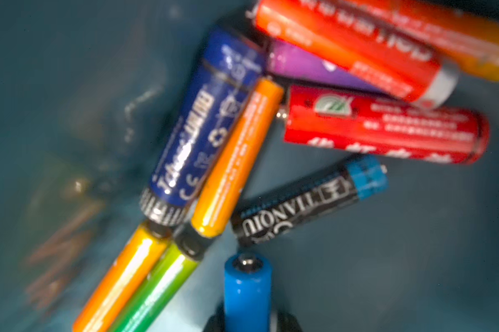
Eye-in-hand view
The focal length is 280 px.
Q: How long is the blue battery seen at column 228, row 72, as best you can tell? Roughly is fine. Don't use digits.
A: five centimetres
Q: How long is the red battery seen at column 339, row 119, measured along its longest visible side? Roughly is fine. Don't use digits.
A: five centimetres
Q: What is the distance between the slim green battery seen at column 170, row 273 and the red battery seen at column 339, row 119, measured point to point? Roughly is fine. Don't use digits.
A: six centimetres
